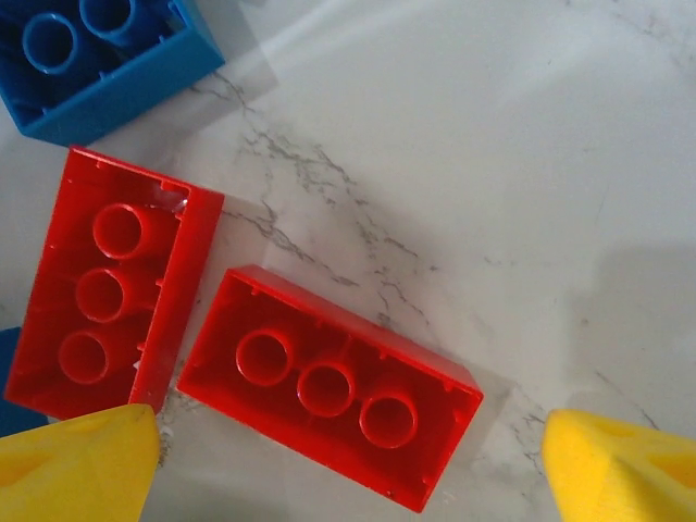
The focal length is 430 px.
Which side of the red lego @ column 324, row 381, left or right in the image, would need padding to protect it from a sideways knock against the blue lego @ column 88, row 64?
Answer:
left
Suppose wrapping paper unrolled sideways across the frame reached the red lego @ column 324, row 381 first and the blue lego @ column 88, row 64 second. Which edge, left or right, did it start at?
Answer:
right
